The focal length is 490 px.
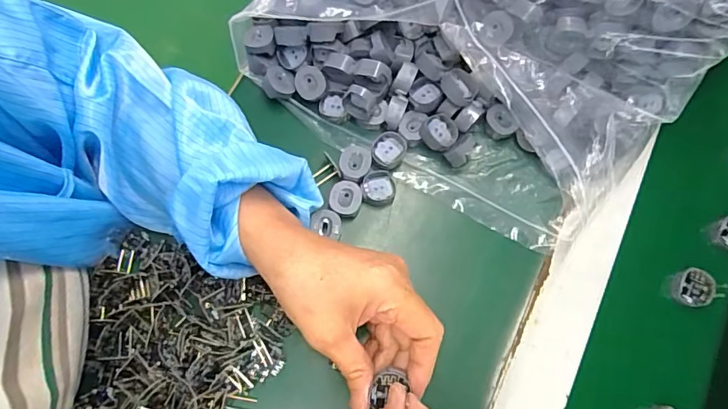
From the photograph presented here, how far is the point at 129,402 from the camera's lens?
1.105ft

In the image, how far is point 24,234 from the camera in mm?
268

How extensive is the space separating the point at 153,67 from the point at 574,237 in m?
0.34

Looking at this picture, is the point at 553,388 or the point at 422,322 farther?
the point at 553,388

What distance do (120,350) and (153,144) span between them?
15.2cm

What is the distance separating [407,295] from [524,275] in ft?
0.44

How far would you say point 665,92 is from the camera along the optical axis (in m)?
0.38

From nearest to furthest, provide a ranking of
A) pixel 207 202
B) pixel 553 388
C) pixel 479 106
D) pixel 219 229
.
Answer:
pixel 207 202, pixel 219 229, pixel 553 388, pixel 479 106

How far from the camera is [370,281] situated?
0.29 meters

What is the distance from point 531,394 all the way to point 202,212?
0.868 feet

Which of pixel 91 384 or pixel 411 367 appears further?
pixel 91 384

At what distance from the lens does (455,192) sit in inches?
15.63

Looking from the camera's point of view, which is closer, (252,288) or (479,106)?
(252,288)

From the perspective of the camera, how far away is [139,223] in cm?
36.6

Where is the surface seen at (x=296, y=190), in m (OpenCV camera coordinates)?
(-0.050, -0.011, 0.359)

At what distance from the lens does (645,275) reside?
0.41 metres

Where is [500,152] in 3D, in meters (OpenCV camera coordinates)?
(0.114, -0.044, 0.411)

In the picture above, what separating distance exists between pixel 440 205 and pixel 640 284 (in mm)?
182

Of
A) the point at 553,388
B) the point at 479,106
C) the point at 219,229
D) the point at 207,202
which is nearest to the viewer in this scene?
the point at 207,202

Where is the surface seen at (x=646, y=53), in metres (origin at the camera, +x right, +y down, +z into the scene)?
(0.210, -0.112, 0.368)

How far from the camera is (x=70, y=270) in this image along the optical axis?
0.31 metres

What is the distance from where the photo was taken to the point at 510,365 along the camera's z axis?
0.36 meters

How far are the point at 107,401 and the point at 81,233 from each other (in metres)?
0.12
